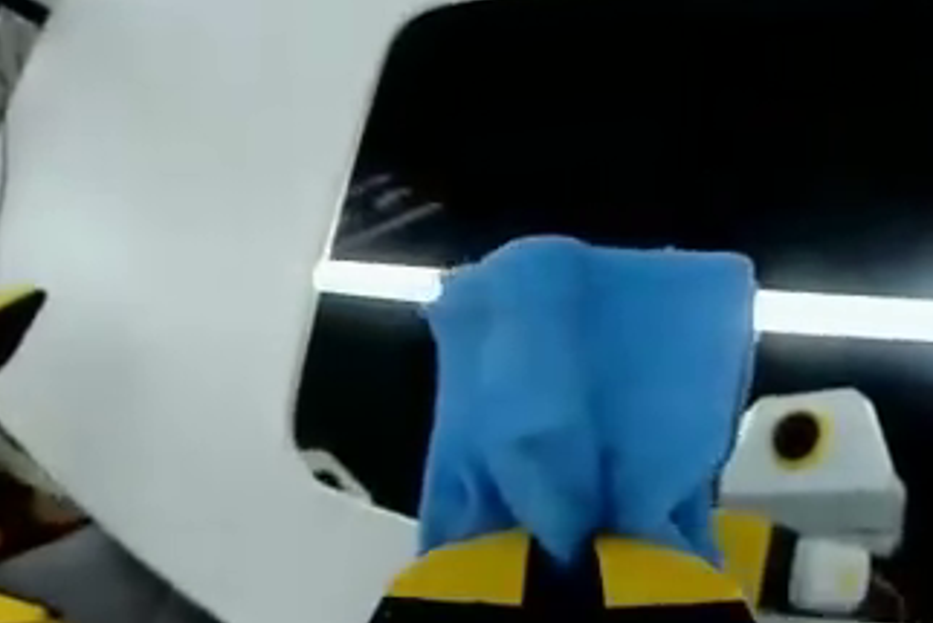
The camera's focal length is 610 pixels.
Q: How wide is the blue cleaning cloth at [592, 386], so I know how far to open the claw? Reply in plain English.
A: Measured across, the blue cleaning cloth at [592, 386] comes to 2.3 inches.
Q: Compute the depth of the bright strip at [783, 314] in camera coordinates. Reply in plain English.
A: Relative to the camera, the bright strip at [783, 314] sits at a depth of 5.0 inches.
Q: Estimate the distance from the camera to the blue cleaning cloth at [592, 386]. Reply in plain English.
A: From the lens, the blue cleaning cloth at [592, 386] is about 4.4 inches away.
